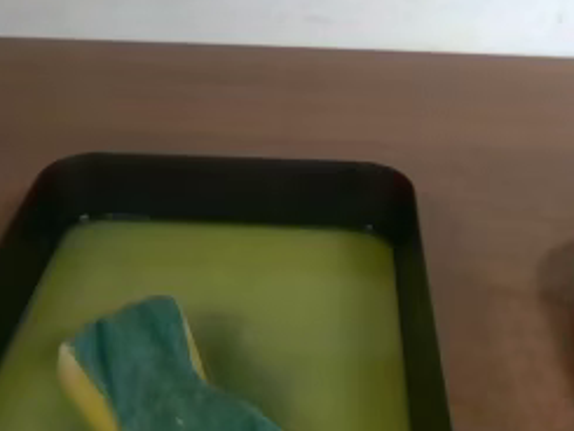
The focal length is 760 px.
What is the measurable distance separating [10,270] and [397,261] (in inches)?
7.16

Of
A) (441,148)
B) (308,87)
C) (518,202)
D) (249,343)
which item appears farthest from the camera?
(308,87)

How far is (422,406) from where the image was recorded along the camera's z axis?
0.965ft

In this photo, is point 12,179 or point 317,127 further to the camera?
point 317,127

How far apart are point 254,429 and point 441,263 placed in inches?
6.23

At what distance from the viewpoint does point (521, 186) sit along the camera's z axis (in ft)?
1.467

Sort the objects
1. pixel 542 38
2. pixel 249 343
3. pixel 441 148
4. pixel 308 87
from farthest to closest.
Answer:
pixel 542 38 → pixel 308 87 → pixel 441 148 → pixel 249 343

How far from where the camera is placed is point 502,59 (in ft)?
1.945

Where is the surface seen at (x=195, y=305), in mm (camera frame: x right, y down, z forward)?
(-42, 41, 355)

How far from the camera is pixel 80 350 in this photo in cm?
29.3

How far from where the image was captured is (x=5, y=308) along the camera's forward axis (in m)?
0.333

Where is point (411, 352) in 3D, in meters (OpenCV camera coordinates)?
(0.051, 0.056, 0.323)

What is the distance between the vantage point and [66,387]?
11.83 inches

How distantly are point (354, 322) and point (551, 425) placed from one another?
0.295ft

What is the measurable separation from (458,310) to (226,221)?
0.416 feet

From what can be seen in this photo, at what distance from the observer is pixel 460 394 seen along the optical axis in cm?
32.1

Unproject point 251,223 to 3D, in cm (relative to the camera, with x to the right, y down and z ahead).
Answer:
(-1.9, 0.4, 40.5)

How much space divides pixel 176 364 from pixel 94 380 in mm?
31

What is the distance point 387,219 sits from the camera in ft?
1.283

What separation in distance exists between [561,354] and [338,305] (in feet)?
0.324

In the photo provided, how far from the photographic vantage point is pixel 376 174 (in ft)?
1.255

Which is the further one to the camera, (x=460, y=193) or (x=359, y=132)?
(x=359, y=132)

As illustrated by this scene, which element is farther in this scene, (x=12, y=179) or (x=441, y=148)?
(x=441, y=148)
